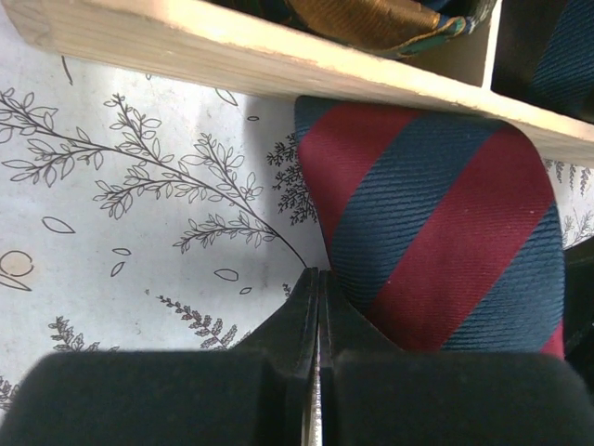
The smooth fern-printed table cover at pixel (126, 229) right of the gripper? Yes or no?
no
What is the current distance between the fingertips and the wooden organizer at pixel (181, 39)?
9.3 cm
